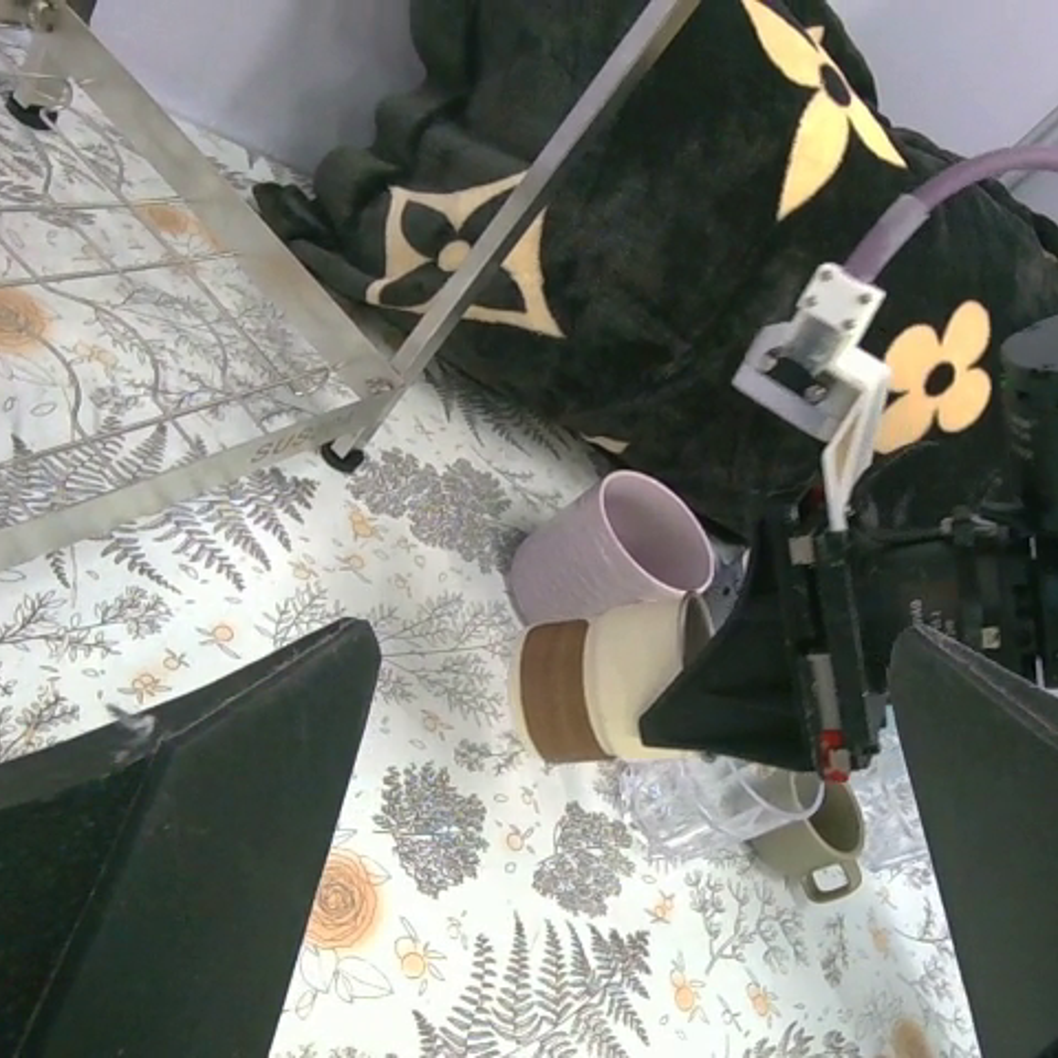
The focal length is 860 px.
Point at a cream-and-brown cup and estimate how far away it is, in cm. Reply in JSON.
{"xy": [583, 684], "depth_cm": 36.6}
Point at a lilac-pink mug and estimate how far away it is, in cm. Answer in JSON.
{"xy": [662, 556], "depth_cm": 56.4}
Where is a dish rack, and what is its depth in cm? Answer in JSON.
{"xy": [137, 351], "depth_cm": 44.0}
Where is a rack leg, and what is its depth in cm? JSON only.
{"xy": [494, 241], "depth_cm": 40.3}
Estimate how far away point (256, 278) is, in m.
0.458
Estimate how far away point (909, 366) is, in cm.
58.9
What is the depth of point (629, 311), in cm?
51.8
